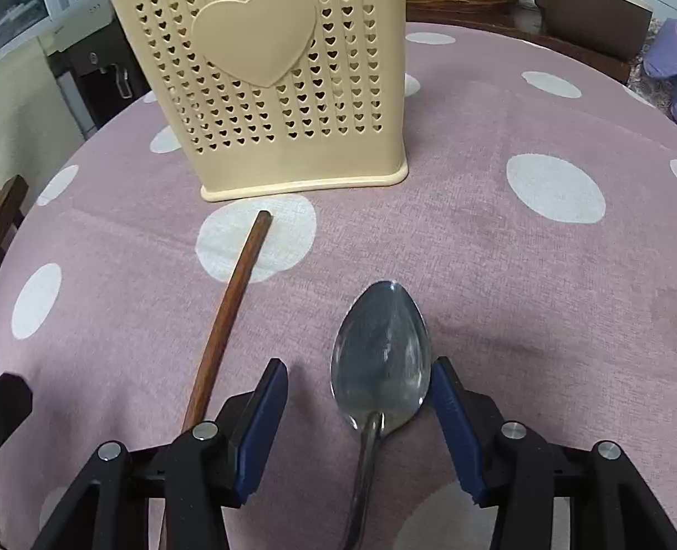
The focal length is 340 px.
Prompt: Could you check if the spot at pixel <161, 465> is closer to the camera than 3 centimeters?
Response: No

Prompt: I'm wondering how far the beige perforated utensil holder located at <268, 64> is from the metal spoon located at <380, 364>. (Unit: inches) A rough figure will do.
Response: Approximately 5 inches.

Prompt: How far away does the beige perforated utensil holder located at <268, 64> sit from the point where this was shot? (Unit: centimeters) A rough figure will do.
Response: Maybe 13 centimeters.

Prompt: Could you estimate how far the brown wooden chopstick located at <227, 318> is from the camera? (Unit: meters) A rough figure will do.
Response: That's 0.15 meters.

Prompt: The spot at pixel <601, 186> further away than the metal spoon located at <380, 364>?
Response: Yes

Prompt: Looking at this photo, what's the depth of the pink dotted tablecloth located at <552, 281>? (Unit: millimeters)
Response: 140 millimeters, roughly.

